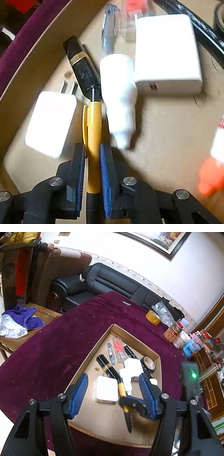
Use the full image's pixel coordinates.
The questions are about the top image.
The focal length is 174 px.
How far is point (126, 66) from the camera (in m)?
0.115
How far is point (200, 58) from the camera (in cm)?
10.6
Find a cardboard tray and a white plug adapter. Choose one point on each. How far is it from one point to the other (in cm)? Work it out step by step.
Cardboard tray: at (32, 59), depth ≈ 15.0 cm
White plug adapter: at (50, 125), depth ≈ 12.2 cm
Offset in the image plane ≈ 6.2 cm
Depth offset = 15.0 - 12.2 = 2.8 cm
Total distance = sqrt(offset in the image plane^2 + depth offset^2) = sqrt(6.2^2 + 2.8^2) = 6.8 cm
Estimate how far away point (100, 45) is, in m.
0.157
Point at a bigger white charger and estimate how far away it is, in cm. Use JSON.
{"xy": [167, 54], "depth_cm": 9.6}
